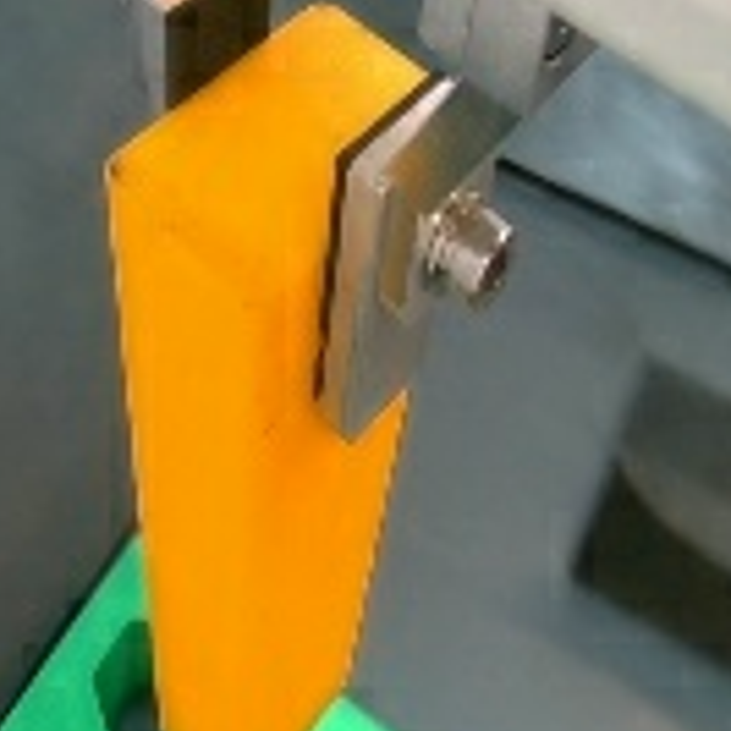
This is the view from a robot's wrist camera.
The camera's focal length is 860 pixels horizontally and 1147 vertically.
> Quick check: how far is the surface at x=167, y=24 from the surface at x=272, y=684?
~11.2 cm
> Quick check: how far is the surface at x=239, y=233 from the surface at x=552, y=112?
~55.0 cm
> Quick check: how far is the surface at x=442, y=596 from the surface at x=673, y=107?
~31.7 cm
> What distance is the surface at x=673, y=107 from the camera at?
~62.3 cm
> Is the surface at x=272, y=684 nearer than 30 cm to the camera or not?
yes
